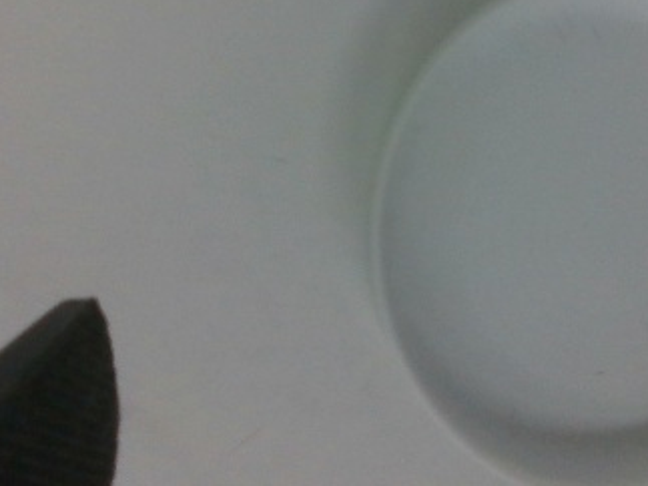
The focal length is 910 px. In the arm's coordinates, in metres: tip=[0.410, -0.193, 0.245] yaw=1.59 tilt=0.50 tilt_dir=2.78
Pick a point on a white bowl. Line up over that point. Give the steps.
White bowl: at (620, 195)
Spot straight below the gripper: (277, 257)
Gap right in the picture ≈ 0.129 m
Gap up in the picture ≈ 0.016 m
Picture right, in the arm's axes = (cos(yaw), sin(yaw)) = (cos(1.59), sin(1.59)) = (-0.019, 1.000)
Picture up, in the arm's axes = (-sin(yaw), cos(yaw)) = (-1.000, -0.019)
Move = gap right × picture right + gap up × picture up = 0.129 × (-0.019, 1.000) + 0.016 × (-1.000, -0.019) = (-0.018, 0.129) m
New position = tip + move = (0.410, -0.193) + (-0.018, 0.129) = (0.392, -0.064) m
Length of the move = √((-0.018)² + 0.129²) = 0.130 m
Lined up already (within 0.02 m)? 0.130 ≥ 0.02, so no
